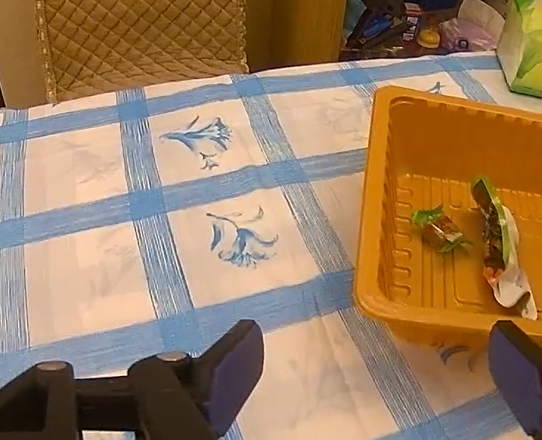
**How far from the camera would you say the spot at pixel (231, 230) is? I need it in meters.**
The spot at pixel (231, 230) sits about 0.395 m away.

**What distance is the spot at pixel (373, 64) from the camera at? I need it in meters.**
Approximately 0.556 m.

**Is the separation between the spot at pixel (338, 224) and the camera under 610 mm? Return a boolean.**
True

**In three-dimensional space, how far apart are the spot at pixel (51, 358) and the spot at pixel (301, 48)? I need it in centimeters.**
Looks like 98.6 cm.

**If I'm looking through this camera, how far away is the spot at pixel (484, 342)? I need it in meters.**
Somewhere near 0.320 m.

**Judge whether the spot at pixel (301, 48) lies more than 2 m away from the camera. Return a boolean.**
False

